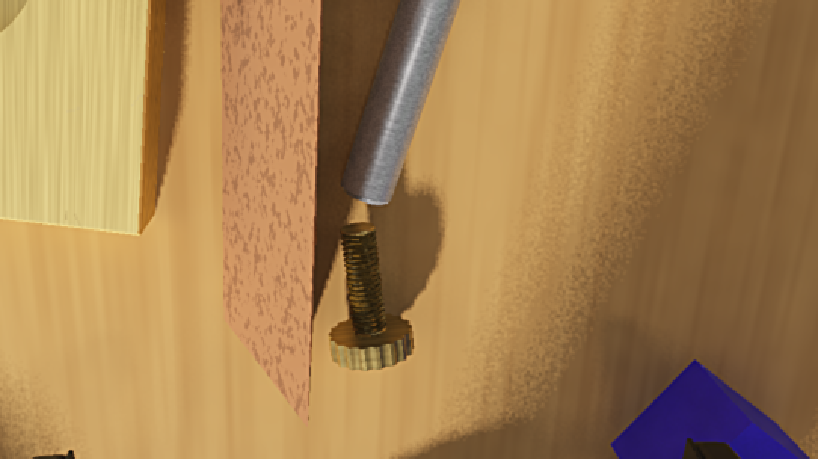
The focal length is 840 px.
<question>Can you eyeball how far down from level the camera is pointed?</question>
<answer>approximately 72°</answer>
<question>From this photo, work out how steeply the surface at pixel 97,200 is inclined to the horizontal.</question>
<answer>approximately 0°</answer>
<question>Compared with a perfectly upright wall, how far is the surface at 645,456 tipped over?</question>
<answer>approximately 0°</answer>
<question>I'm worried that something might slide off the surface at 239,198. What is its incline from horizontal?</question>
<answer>approximately 66°</answer>
